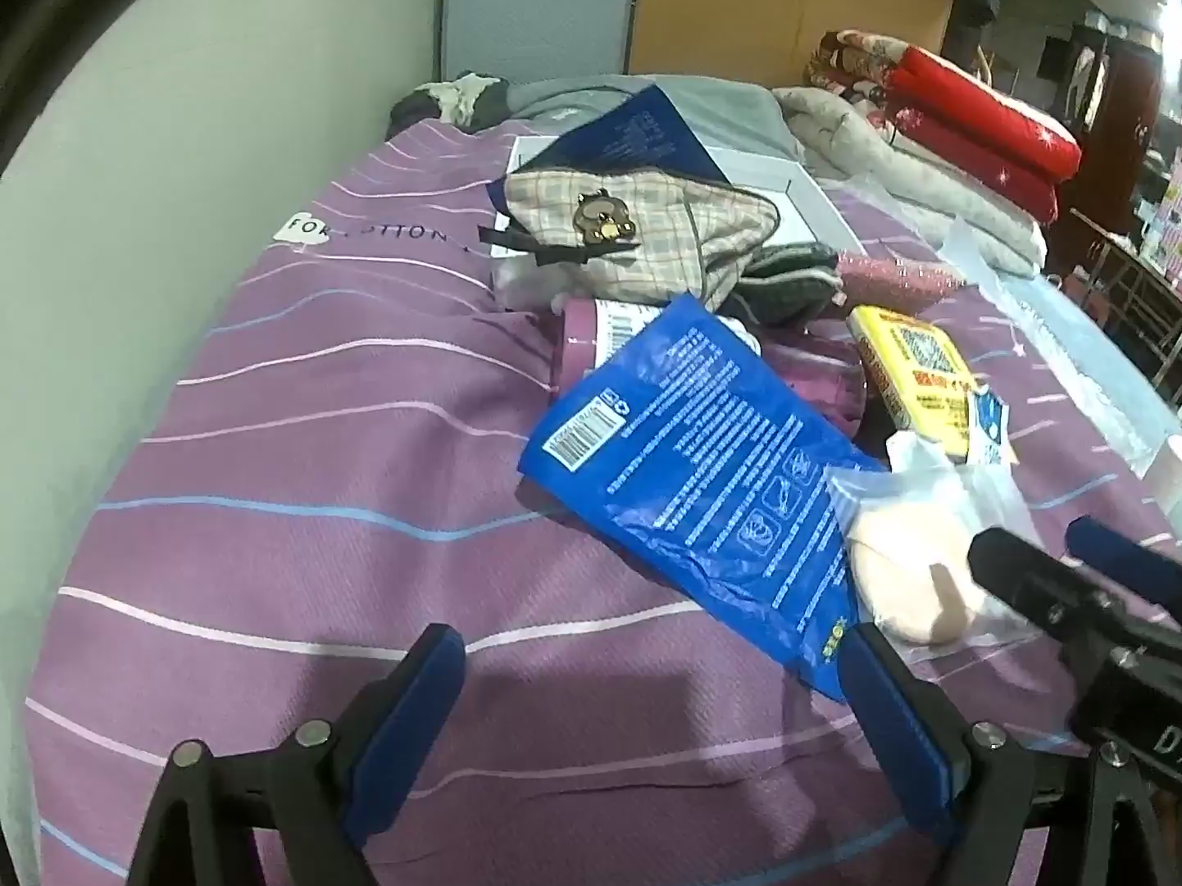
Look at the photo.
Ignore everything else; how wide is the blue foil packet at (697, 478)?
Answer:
about 10.8cm
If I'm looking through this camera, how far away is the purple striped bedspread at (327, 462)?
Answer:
about 14.8cm
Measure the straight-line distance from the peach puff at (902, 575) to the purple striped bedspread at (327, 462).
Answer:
about 19.7cm
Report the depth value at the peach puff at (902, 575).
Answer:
about 14.7cm
